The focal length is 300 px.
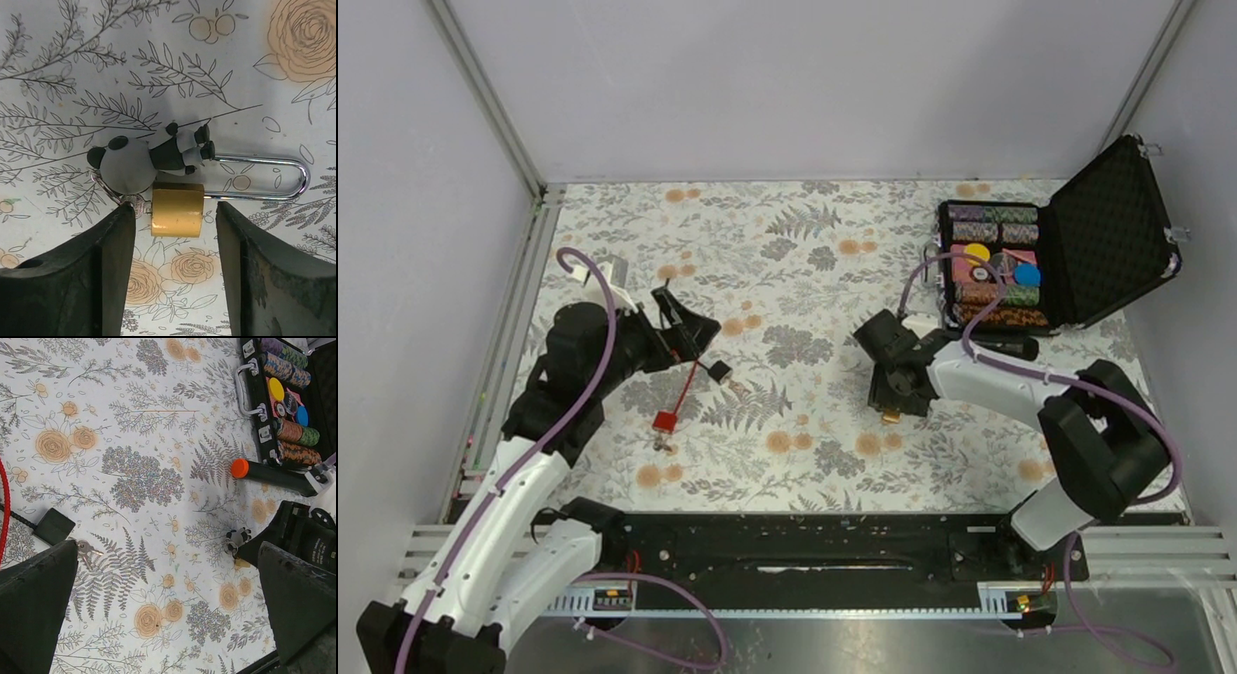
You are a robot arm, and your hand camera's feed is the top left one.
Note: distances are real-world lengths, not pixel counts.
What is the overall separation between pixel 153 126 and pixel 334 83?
84 millimetres

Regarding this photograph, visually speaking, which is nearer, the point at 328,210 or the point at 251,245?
the point at 251,245

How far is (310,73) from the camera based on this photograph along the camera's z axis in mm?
132

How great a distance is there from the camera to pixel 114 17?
127 millimetres

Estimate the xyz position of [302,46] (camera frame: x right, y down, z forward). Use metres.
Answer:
(0.058, -0.052, 0.127)

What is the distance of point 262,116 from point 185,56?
4.5 cm

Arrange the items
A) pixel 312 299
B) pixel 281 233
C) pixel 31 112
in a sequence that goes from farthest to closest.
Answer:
pixel 281 233 → pixel 31 112 → pixel 312 299

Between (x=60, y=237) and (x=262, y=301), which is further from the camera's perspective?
(x=60, y=237)

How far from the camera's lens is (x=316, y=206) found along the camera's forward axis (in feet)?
0.53

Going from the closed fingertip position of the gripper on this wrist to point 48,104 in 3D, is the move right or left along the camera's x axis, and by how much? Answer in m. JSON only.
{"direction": "left", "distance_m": 0.061}

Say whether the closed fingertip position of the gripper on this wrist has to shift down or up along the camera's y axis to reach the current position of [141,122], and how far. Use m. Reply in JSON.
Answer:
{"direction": "up", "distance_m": 0.042}

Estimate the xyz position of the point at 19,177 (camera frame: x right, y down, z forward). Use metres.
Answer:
(-0.079, 0.005, 0.164)

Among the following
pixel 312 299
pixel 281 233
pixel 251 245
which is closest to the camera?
pixel 312 299

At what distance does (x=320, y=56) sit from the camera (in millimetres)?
128

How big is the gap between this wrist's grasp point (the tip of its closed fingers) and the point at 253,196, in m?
0.04

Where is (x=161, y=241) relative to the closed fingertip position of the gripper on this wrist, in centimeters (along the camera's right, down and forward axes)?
(-0.8, 2.3, 2.8)

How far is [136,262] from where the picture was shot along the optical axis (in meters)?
0.18

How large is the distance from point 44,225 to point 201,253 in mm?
93

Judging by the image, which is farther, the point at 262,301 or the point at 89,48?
the point at 89,48

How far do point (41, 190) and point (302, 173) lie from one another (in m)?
0.14

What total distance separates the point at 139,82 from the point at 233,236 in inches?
3.15

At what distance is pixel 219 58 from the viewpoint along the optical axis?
132 millimetres

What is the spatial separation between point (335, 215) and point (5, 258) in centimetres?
19.7

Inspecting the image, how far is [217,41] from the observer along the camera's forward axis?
129mm

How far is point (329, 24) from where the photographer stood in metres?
0.12

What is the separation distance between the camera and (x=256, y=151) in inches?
5.88

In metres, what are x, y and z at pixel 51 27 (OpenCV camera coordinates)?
(-0.050, -0.060, 0.130)
